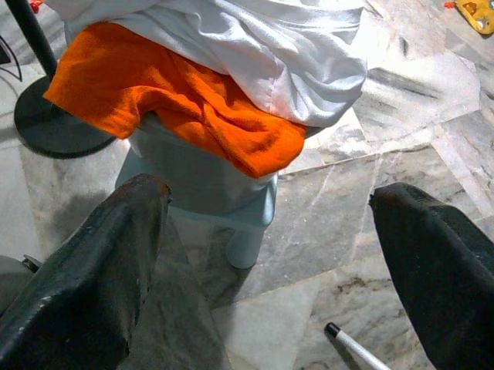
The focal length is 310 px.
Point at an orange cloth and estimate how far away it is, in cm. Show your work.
Position in the image: (116, 76)
Opposite edges: (63, 55), (290, 160)
Span in the image = √((290 − 63)² + (160 − 55)²) = 250 px
Physical span ≈ 20.3 cm
Depth = focal length × physical span ÷ span in the image = 310 × 20.3 ÷ 250 = 25.2 cm
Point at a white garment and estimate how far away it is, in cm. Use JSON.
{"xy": [289, 53], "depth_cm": 25.9}
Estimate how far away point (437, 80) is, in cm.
123.1
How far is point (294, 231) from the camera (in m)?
0.864
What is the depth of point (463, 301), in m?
0.062
